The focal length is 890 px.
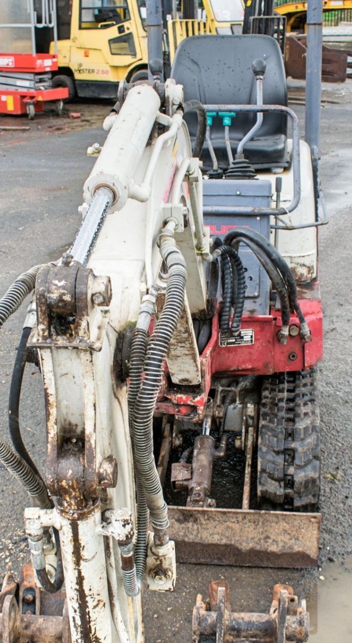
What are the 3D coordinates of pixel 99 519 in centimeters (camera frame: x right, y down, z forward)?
(-18, 47, 210)

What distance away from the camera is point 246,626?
9.07ft

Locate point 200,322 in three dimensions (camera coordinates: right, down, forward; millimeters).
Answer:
(107, 6, 3936)

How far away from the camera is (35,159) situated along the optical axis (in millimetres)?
12284

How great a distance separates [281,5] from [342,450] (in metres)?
18.8

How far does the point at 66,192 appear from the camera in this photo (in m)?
10.3

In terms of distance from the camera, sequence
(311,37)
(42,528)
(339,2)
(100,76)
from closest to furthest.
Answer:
(42,528)
(311,37)
(100,76)
(339,2)

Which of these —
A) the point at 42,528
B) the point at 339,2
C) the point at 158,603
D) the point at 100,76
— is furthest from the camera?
the point at 339,2

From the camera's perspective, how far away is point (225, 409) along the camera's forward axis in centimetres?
440

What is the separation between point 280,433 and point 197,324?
0.61 meters

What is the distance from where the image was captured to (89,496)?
201 centimetres

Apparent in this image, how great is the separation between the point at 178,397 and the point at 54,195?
7026mm

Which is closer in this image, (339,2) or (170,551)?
(170,551)

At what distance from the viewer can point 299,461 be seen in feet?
12.7

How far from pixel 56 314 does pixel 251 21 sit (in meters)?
5.81

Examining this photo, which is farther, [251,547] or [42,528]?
[251,547]

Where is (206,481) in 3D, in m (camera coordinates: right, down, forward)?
(0.13, 0.70, 3.93)

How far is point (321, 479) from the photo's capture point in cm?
447

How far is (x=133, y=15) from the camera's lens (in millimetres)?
14993

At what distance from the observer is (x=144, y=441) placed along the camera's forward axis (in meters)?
2.15

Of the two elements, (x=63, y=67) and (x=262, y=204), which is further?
(x=63, y=67)

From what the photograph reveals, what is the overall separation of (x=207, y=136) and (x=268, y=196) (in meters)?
1.09

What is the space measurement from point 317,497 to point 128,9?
12.8 metres
